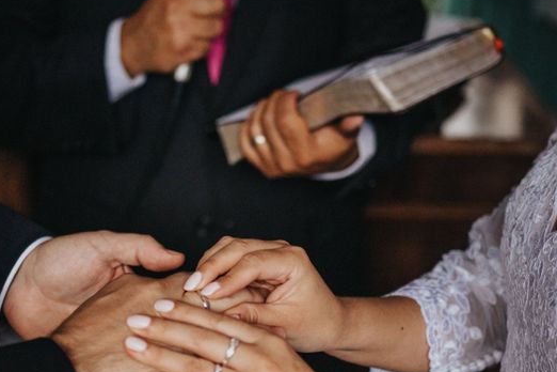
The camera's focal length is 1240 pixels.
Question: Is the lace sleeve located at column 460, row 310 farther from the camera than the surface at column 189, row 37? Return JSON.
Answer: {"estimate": false}

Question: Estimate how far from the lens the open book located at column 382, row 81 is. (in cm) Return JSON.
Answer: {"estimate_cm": 109.7}

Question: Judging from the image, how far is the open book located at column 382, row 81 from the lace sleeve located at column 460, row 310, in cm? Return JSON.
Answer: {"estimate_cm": 21.2}

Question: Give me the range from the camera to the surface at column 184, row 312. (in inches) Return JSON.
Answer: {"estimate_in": 35.3}

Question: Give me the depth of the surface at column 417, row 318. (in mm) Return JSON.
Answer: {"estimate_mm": 1053}

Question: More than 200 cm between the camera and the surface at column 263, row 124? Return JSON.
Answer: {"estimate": false}

